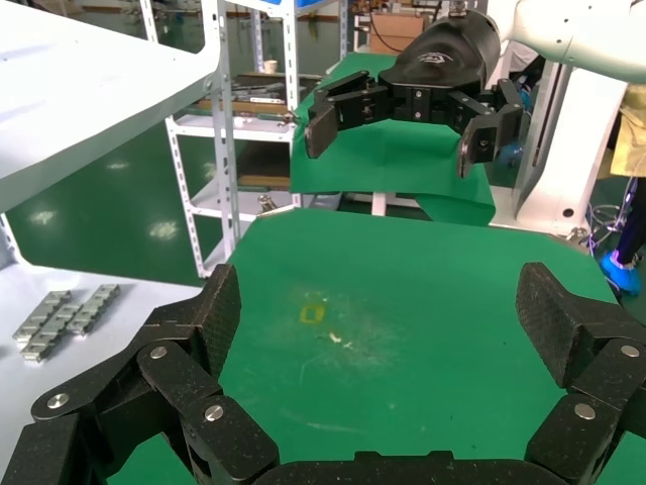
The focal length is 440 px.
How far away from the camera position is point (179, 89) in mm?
560

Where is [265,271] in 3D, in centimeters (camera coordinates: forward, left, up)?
(67.8, 8.6, -4.4)

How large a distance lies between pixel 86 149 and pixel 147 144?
125.25 inches

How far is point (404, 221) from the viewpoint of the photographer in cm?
82.3

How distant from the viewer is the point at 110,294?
2.526ft

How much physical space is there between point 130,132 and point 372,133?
38.54 inches

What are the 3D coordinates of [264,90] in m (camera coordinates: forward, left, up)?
(1.698, 0.220, 0.581)

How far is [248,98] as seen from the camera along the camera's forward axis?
63.01 inches

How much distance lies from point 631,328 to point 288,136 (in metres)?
1.403

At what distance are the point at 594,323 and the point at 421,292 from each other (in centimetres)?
54.0

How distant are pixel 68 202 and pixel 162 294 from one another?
213.4cm

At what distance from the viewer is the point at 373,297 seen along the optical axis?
0.634 m

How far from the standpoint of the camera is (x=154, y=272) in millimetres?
2049

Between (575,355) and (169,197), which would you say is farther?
(169,197)

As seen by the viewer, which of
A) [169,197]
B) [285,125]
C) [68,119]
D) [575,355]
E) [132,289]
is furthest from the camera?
[169,197]

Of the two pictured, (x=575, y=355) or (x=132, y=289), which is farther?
(x=132, y=289)

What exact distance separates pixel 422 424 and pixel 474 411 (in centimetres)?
6.4

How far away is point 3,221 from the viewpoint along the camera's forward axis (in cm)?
80.4

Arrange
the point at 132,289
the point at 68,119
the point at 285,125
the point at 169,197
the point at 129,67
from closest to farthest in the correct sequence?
1. the point at 68,119
2. the point at 129,67
3. the point at 132,289
4. the point at 285,125
5. the point at 169,197

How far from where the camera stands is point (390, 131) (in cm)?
134.1

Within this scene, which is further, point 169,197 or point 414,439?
point 169,197

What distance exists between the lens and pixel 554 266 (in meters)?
0.712

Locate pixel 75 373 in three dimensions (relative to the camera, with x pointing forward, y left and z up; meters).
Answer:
(0.635, 0.350, -0.185)
